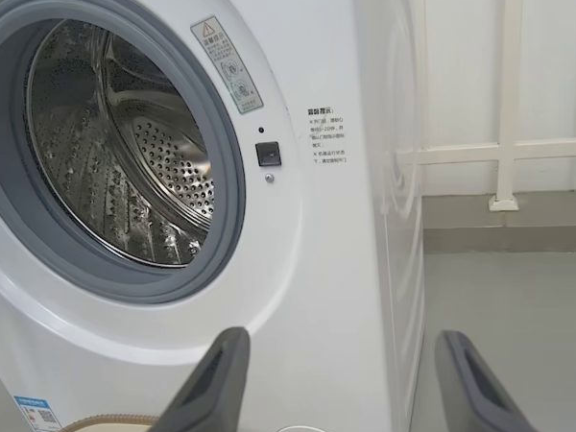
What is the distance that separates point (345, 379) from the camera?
19.80 inches

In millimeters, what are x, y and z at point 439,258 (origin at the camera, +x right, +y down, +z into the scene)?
(386, 108, 1196)

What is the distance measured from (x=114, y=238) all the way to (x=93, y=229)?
0.093ft

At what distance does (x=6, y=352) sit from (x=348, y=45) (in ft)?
2.05

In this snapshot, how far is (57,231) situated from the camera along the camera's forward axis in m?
0.61

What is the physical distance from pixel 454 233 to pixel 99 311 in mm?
867

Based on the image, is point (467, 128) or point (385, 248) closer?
point (385, 248)

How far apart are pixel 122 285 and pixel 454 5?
0.97 m

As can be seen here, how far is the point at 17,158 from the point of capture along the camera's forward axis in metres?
0.60

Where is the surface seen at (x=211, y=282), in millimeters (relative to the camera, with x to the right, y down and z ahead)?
(-84, 74, 534)

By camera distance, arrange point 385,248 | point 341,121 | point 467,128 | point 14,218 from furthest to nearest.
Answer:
1. point 467,128
2. point 14,218
3. point 385,248
4. point 341,121

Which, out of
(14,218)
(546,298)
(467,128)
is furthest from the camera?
(467,128)

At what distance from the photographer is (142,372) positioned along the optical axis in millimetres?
603

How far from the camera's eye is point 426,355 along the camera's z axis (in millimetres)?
824

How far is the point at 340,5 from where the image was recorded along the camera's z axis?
36.1 cm

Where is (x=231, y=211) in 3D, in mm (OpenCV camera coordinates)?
(-55, -4, 479)

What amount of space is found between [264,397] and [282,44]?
0.39 m

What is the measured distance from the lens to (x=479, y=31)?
3.658ft

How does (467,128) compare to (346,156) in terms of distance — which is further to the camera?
(467,128)

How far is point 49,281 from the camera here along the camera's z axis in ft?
2.00

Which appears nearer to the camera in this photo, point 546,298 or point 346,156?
point 346,156

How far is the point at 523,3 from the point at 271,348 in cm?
100.8

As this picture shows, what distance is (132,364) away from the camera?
60.1 cm
